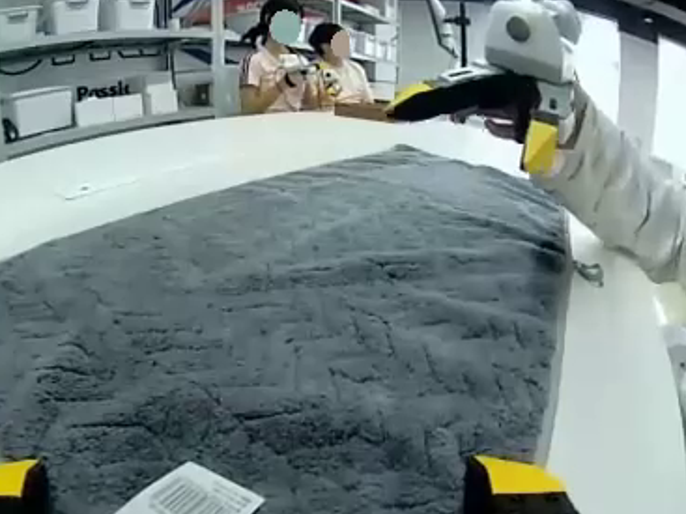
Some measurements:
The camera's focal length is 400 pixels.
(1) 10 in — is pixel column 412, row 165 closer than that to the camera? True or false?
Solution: False.
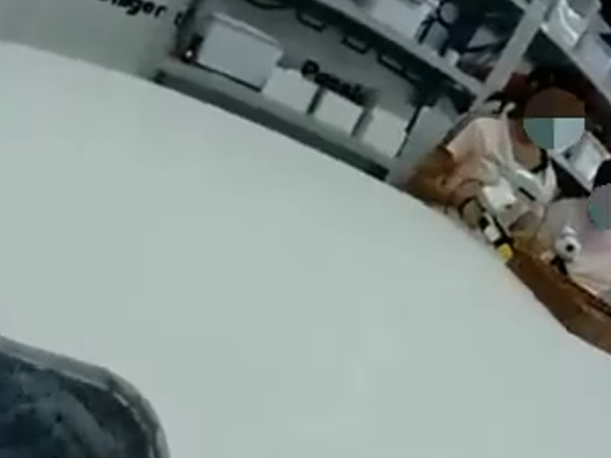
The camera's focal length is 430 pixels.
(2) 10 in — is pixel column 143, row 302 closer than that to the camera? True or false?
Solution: True.
